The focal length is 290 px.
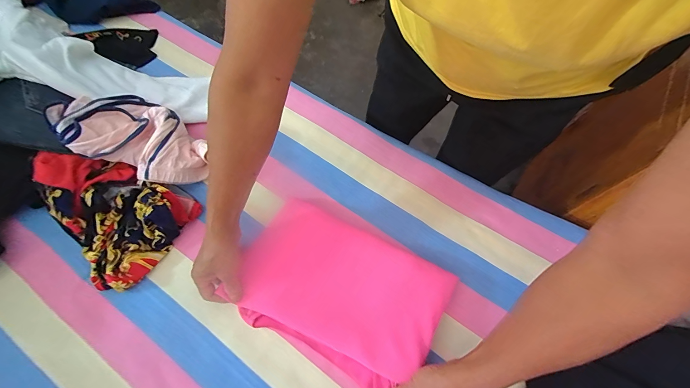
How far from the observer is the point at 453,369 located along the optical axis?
0.318m

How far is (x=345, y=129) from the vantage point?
58.3cm

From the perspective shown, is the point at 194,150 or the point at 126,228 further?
the point at 194,150

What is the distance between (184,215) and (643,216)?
1.758ft

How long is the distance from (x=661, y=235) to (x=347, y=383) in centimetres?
37.1

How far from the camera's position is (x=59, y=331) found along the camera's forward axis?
42.5 cm

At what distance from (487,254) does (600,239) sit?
0.864ft

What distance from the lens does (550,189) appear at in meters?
0.698

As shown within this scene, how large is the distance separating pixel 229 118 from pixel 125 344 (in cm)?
36.8

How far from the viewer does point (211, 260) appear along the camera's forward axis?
384 millimetres

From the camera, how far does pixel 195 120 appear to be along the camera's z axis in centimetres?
55.3

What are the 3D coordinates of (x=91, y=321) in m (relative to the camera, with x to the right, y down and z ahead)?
(-0.372, 0.187, 0.428)

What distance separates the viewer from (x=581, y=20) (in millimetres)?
178

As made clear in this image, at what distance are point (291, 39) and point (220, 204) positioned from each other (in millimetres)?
210

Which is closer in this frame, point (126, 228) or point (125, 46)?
point (126, 228)

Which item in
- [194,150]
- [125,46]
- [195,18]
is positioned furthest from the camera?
[195,18]

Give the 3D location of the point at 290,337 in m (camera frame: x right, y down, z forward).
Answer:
(-0.079, 0.208, 0.423)

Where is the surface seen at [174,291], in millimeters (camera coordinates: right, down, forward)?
(-257, 146, 439)

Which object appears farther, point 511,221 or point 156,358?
point 511,221

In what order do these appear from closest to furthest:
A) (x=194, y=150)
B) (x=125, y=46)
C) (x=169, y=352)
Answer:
(x=169, y=352) < (x=194, y=150) < (x=125, y=46)

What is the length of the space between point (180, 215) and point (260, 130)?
0.238 meters

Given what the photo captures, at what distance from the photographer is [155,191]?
1.526 ft

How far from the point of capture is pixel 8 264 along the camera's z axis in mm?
435
